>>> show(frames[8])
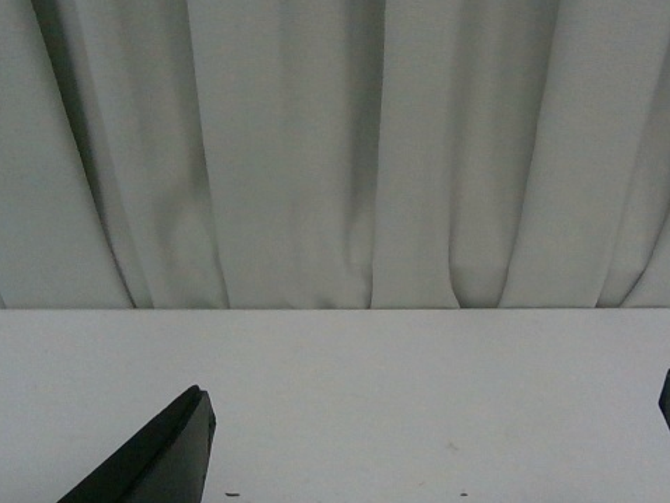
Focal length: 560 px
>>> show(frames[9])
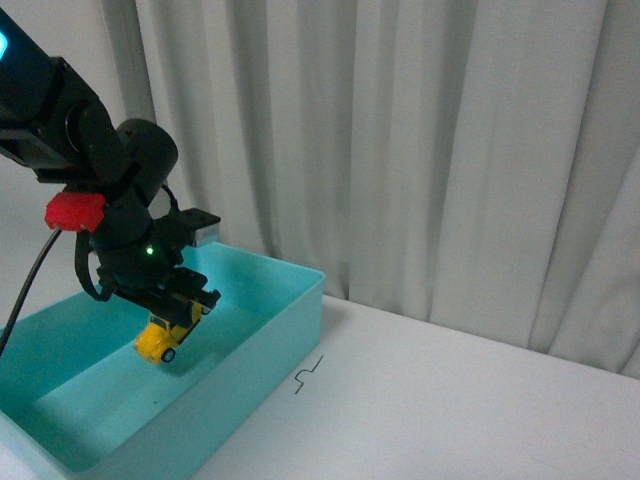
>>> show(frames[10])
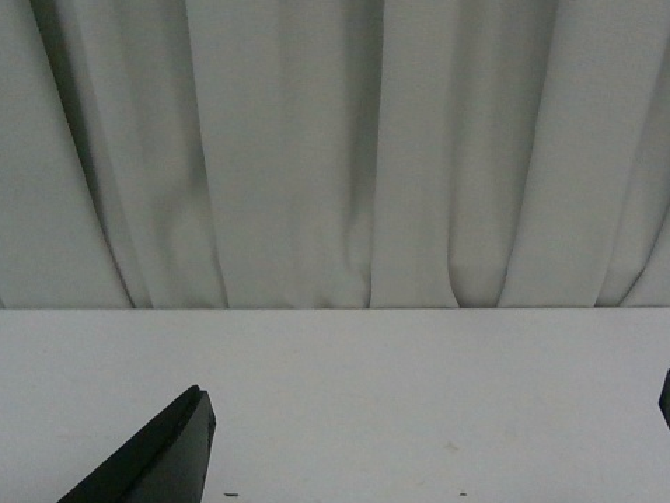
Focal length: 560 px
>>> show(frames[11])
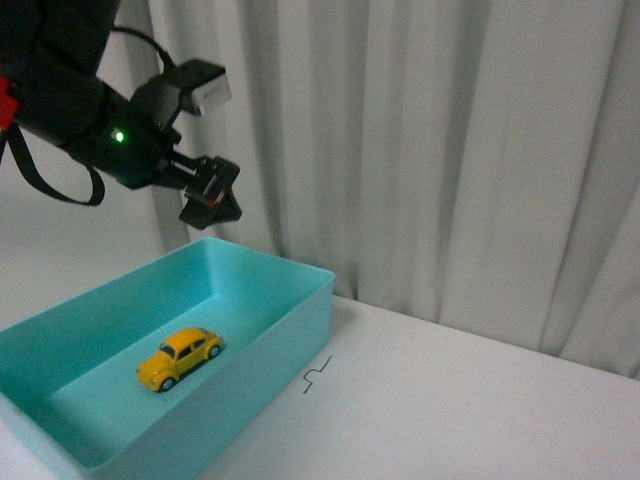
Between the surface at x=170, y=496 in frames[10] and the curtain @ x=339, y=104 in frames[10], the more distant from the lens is the curtain @ x=339, y=104 in frames[10].
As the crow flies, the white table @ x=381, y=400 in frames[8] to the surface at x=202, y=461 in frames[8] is thirty-eight centimetres.
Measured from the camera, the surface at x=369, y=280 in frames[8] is fifty-five centimetres away.
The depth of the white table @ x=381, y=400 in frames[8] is forty-six centimetres.
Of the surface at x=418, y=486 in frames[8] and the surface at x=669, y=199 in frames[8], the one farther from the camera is the surface at x=669, y=199 in frames[8].
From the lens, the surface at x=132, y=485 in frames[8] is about eight centimetres away.
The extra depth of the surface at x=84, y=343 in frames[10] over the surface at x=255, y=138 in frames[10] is nine centimetres.
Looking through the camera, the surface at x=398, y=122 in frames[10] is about forty-three centimetres away.
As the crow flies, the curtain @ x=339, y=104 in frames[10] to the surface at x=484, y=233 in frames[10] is eighteen centimetres.
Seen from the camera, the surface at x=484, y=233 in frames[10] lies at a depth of fifty-one centimetres.
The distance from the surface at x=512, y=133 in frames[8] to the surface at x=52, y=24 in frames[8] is thirty-seven centimetres.
